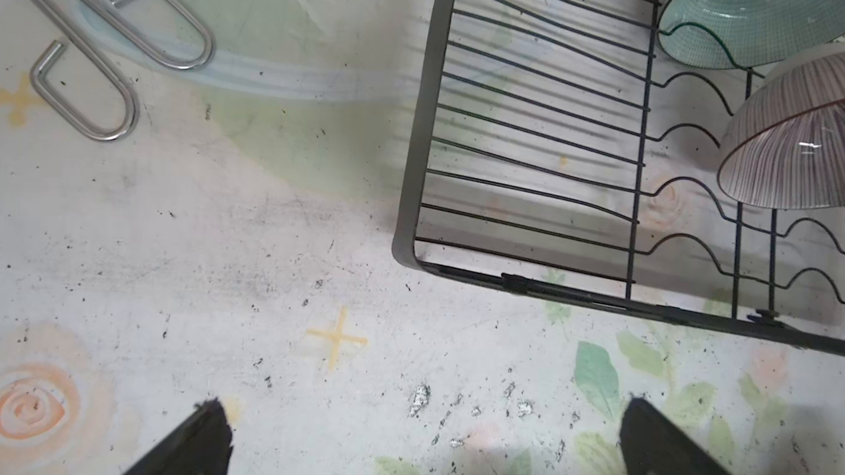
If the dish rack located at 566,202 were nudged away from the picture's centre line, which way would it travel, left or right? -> Right.
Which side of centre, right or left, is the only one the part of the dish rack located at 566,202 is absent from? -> Left.
